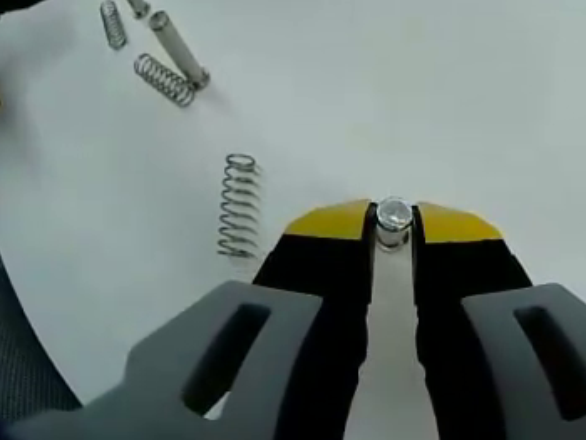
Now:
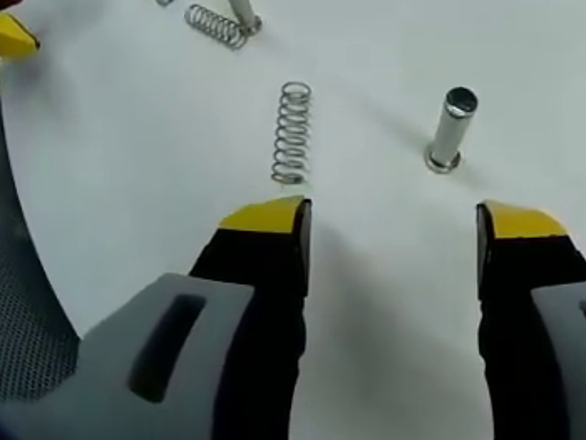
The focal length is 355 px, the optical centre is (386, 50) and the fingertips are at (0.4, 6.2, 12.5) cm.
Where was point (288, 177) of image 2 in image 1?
[234, 250]
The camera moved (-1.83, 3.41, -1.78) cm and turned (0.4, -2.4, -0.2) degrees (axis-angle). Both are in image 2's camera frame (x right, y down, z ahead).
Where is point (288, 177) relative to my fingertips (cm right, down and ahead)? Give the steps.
Same point in image 1: (234, 250)
Lens distortion: too large to triangulate
Depth ~ 16.0 cm
Right of the camera ~ -4.8 cm
Down from the camera ~ 6.2 cm
Offset = (right, down, depth) - fingertips = (-4.8, 6.2, 16.0) - (0.4, 6.2, 12.5) = (-5.2, 0.0, 3.5) cm
If I closed now, would that point be between the fingertips? no
